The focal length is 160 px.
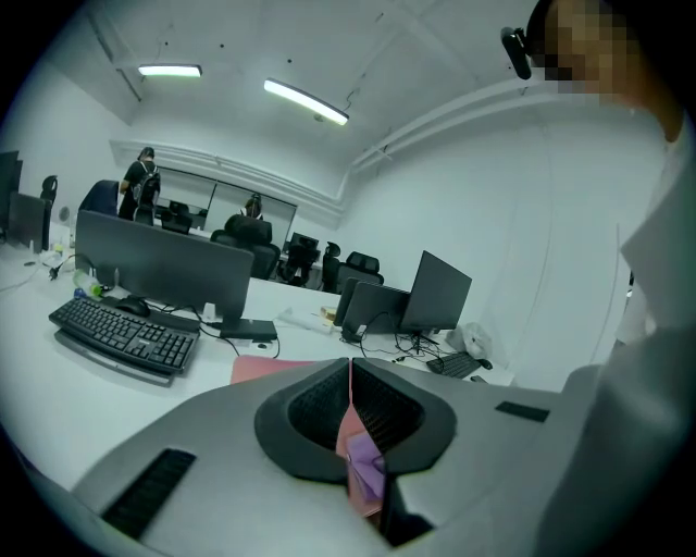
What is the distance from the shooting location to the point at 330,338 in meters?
0.645

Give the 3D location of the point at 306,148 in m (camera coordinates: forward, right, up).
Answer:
(2.630, -0.847, 2.503)

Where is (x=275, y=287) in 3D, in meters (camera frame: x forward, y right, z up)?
(1.023, -0.488, -0.063)

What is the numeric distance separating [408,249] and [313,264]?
1.983 metres

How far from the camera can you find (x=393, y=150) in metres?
2.071

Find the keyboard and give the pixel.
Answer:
[124,336]

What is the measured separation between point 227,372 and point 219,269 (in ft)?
1.029

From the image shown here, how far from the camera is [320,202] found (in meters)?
3.292

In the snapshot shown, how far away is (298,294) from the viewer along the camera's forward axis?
106.3 cm

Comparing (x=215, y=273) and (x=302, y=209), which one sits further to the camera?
(x=302, y=209)

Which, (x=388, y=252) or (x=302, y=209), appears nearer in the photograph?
(x=388, y=252)

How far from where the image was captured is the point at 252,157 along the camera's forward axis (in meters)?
2.320

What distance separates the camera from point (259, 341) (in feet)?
1.543

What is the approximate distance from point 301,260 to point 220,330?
2.385 meters

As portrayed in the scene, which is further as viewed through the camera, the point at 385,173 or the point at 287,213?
the point at 287,213

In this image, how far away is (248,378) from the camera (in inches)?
12.52

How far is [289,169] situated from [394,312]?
3178mm

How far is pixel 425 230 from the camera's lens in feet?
5.509
